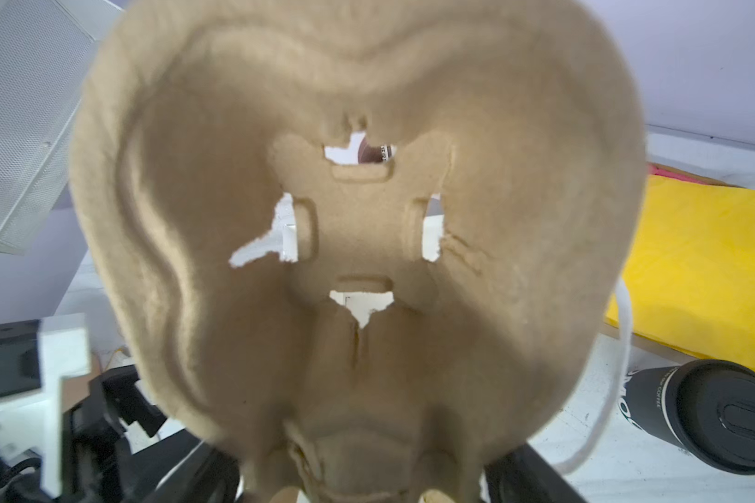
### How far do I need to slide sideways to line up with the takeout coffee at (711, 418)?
12.2 inches to the right

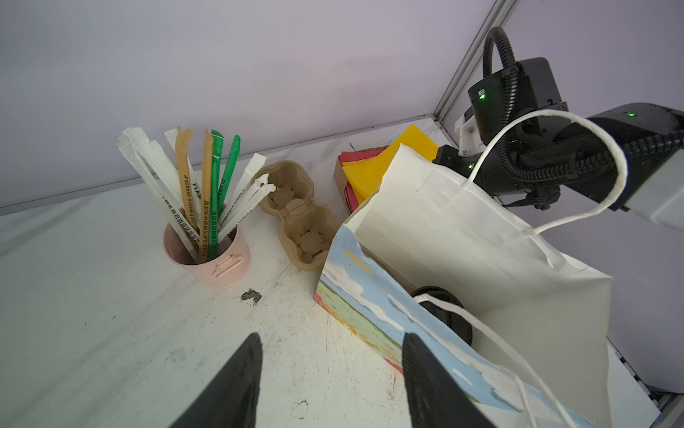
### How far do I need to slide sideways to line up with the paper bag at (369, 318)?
1.7 inches to the right

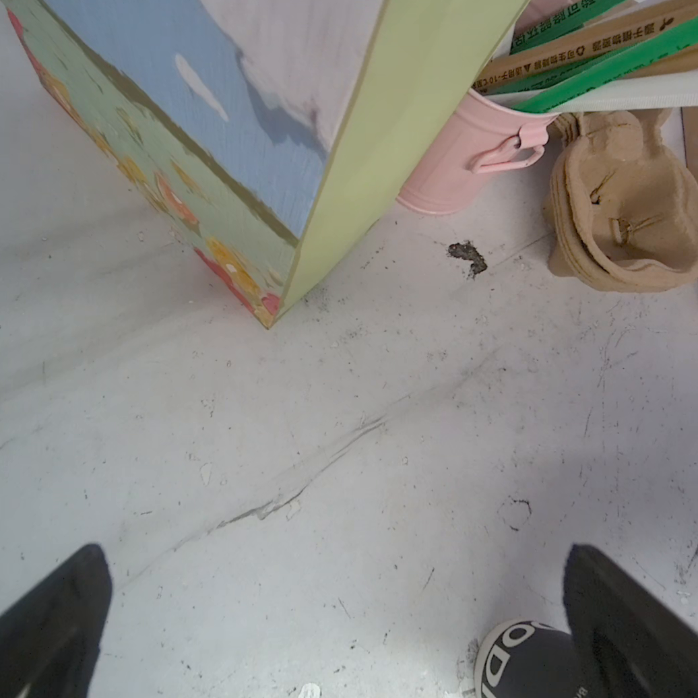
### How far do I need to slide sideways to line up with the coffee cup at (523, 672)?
3.9 inches to the right

